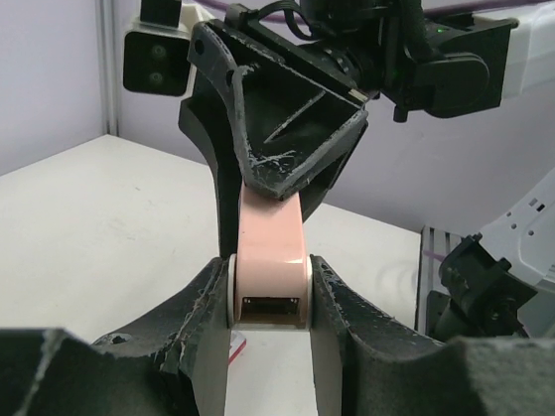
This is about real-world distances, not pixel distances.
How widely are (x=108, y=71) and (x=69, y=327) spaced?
23.94 inches

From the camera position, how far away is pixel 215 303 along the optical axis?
0.10m

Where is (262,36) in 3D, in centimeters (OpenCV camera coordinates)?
(-0.8, -8.5, 19.5)

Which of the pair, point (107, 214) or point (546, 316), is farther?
point (546, 316)

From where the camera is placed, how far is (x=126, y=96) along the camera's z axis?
0.87m

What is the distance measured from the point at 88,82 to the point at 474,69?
2.544 feet

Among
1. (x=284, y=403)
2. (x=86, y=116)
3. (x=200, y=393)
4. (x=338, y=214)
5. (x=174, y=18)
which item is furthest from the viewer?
(x=86, y=116)

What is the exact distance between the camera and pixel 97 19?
0.78m

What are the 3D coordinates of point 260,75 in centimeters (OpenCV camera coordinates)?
(-0.8, -6.2, 18.6)

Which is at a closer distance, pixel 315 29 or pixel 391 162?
pixel 315 29

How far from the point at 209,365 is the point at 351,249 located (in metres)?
0.57

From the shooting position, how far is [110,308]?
0.45 meters

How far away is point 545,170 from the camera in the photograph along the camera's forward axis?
65.6cm

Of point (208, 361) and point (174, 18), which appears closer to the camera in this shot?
point (208, 361)

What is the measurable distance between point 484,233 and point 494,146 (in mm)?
303

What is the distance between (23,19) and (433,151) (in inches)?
28.67

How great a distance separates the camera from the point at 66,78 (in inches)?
29.41

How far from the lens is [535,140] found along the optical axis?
0.64 meters

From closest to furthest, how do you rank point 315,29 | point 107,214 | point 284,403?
point 315,29, point 284,403, point 107,214

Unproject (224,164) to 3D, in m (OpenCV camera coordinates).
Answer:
(-0.028, -0.023, 0.205)

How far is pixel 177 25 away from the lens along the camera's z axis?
23.4 cm

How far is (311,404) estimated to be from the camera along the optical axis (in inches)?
15.29

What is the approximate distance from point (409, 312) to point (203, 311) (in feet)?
1.64
